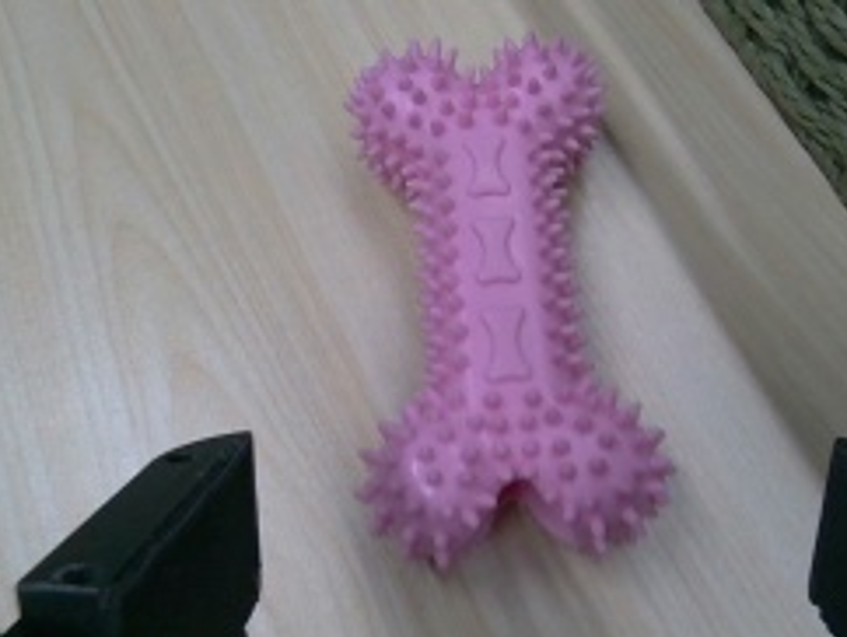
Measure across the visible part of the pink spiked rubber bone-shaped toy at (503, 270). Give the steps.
Physical span ≈ 9.4 cm
Endpoints: (491, 67), (517, 500)
Apparent span = √((517 - 491)² + (500 - 67)²) = 434 px
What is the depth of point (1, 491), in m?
0.17
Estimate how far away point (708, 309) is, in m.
0.18
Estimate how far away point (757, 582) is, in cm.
15.6
